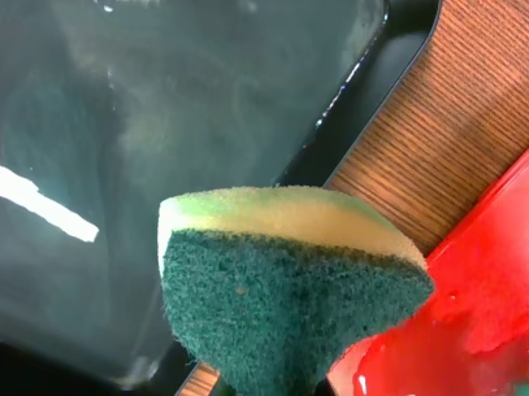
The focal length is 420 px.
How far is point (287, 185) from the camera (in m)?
0.196
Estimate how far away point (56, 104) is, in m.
0.184
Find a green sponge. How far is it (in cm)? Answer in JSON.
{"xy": [293, 272], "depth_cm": 6.5}
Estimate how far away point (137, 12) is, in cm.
17.0
